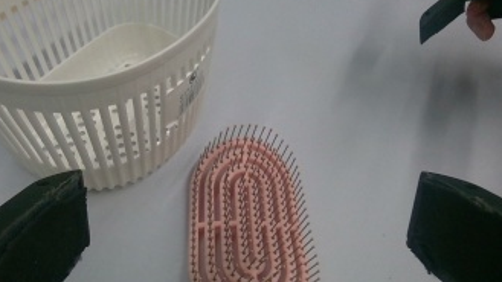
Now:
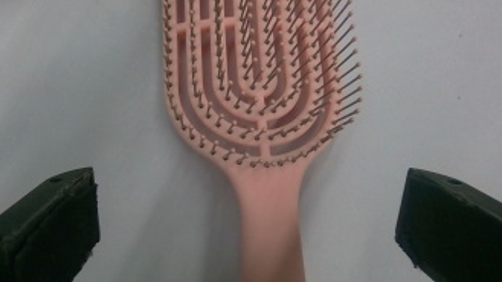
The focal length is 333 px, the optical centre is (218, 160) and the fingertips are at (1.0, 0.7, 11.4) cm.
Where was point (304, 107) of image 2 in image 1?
out of view
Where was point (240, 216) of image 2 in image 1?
out of view
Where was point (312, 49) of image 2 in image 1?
[286, 242]
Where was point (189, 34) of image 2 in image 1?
[207, 230]
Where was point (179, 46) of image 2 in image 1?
[199, 236]
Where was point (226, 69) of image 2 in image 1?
[231, 254]
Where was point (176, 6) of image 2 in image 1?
[198, 212]
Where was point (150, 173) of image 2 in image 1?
out of view
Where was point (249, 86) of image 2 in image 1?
[247, 266]
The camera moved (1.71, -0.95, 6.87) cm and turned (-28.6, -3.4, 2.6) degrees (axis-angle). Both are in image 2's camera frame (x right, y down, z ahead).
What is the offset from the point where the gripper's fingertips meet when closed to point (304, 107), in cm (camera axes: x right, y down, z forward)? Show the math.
In image 1: out of view, so can't triangulate
Depth ≈ 12.7 cm
Right of the camera = (x - centre x) · depth / focal length = (304 - 218) · 12.7 / 333 = 3.3 cm
Down from the camera = (y - centre y) · depth / focal length = (107 - 160) · 12.7 / 333 = -2.0 cm
From the fingertips = (right, down, depth) - fingertips = (3.3, -2.0, 12.7) - (1.0, 0.7, 11.4) = (2.3, -2.7, 1.3) cm
If I closed now, would that point be between the fingertips? no
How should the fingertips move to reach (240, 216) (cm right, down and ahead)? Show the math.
In image 1: out of view, so can't triangulate
Depth ≈ 11.7 cm
Right of the camera = (x - centre x) · depth / focal length = (240 - 218) · 11.7 / 333 = 0.8 cm
Down from the camera = (y - centre y) · depth / focal length = (216 - 160) · 11.7 / 333 = 2.0 cm
From the fingertips = (right, down, depth) - fingertips = (0.8, 2.0, 11.7) - (1.0, 0.7, 11.4) = (-0.2, 1.3, 0.3) cm
If I closed now, would that point be between the fingertips? maybe
